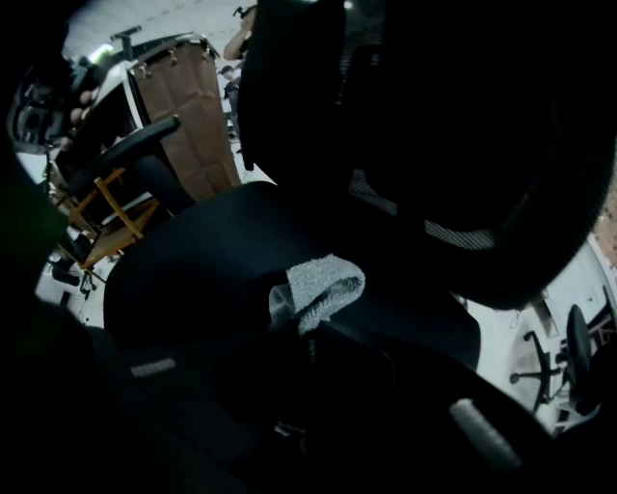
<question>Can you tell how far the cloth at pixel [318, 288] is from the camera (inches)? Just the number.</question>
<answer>4.0</answer>
